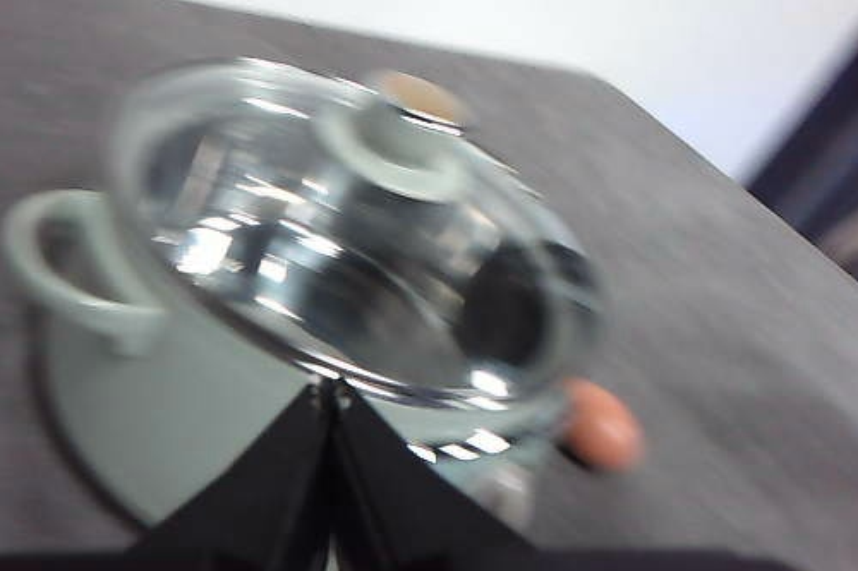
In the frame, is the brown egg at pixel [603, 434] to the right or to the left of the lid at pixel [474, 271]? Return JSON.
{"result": "right"}
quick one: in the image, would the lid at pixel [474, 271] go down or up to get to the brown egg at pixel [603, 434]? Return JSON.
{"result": "down"}
